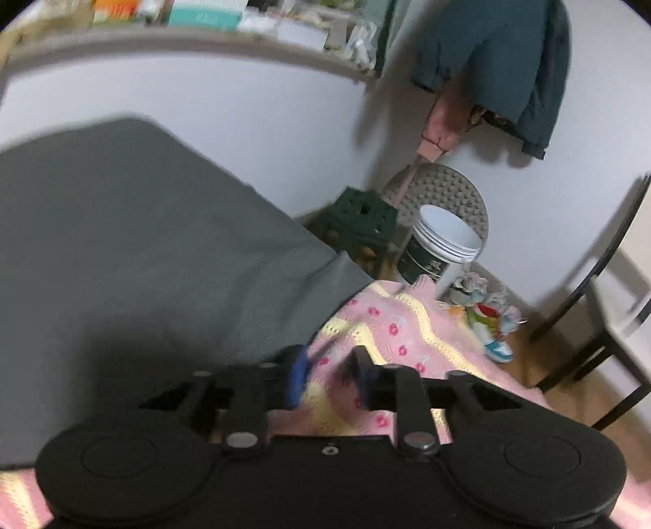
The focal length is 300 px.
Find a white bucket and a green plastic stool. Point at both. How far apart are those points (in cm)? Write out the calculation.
White bucket: at (442, 248), depth ~ 86.5 cm
Green plastic stool: at (360, 219), depth ~ 83.7 cm
Difference across the image ~ 26.1 cm
Depth difference = 86.5 - 83.7 = 2.8 cm
Distance = sqrt(difference across the image**2 + depth difference**2) = sqrt(26.1**2 + 2.8**2) = 26.2 cm
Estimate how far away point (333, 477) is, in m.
0.04
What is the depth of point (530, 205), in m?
0.99
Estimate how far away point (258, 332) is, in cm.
15.0
